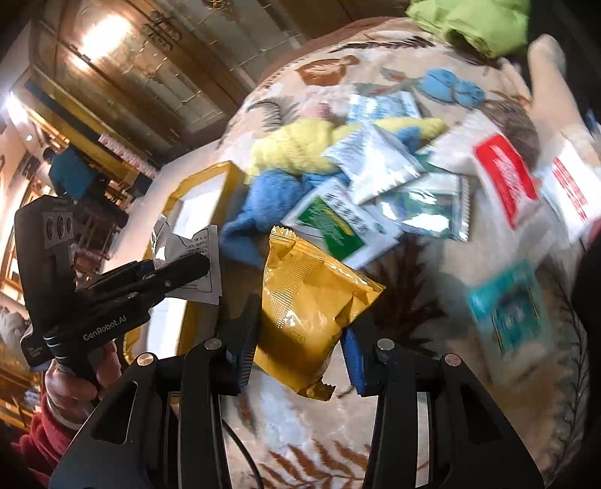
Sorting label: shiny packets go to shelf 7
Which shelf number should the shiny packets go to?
They should go to shelf 7.
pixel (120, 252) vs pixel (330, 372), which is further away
Pixel (120, 252)
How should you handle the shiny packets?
Gently, without squeezing hard.
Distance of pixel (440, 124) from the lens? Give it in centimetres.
17cm
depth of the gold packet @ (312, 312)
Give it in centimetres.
9cm
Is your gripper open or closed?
Your gripper is partly open, with its jaws apart on either side of a packet.
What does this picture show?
A pile of shiny packets and soft blue and yellow items lies on a patterned cloth in front of two black gripper jaws, with another hand-held black gripper on the left.
